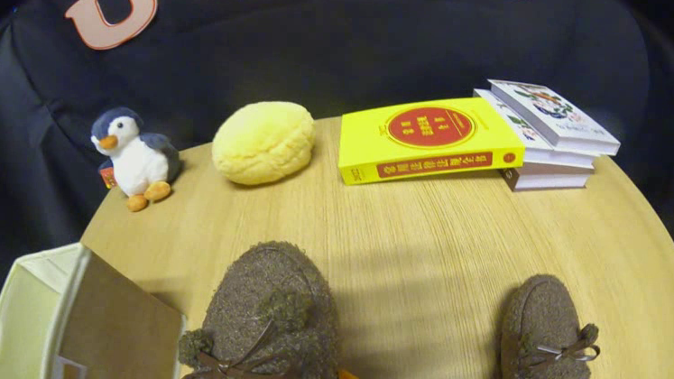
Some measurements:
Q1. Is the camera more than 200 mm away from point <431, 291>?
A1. yes

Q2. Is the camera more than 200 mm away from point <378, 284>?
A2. yes

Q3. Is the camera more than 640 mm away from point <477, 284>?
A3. no

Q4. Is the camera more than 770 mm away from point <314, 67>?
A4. no

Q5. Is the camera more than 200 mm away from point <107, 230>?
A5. yes

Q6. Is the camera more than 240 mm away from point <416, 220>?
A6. yes

